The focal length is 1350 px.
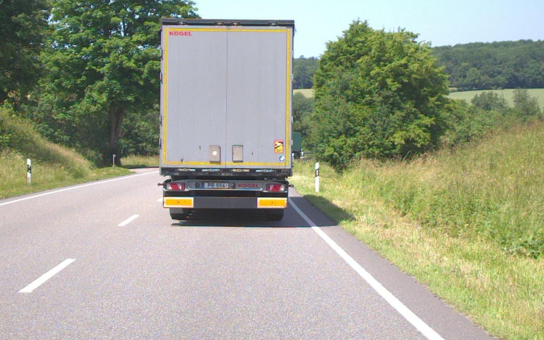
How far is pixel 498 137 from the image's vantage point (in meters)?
42.2

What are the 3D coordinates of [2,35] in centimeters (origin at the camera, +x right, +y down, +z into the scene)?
(-1320, -656, 6603)

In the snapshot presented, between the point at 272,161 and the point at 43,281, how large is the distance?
1021cm

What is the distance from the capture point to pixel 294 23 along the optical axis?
81.3 ft

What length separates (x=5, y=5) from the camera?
64.2m

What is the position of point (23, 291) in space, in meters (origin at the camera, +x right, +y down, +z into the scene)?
(-2.60, 1.26, 14.14)

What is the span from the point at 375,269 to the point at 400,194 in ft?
61.3

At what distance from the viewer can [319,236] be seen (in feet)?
79.3

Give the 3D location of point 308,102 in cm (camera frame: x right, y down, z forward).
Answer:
(66, -124, 2493)

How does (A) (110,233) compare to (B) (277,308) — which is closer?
(B) (277,308)

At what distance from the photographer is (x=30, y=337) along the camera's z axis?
1073 centimetres

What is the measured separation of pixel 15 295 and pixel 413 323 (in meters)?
4.31

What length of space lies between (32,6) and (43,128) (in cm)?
1218

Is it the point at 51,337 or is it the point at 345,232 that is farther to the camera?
the point at 345,232

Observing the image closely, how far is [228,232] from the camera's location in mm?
24061

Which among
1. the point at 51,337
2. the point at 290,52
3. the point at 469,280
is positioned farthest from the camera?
the point at 290,52

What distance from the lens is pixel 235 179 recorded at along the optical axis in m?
28.4

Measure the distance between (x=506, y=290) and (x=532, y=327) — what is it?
303 cm

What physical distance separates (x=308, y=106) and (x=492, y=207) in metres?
3.86

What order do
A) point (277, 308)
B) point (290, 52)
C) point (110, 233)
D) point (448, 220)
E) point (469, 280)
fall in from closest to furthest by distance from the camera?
point (277, 308) → point (469, 280) → point (110, 233) → point (290, 52) → point (448, 220)

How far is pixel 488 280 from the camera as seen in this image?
49.6ft

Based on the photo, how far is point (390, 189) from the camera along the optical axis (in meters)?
39.2

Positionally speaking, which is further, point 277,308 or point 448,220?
point 448,220
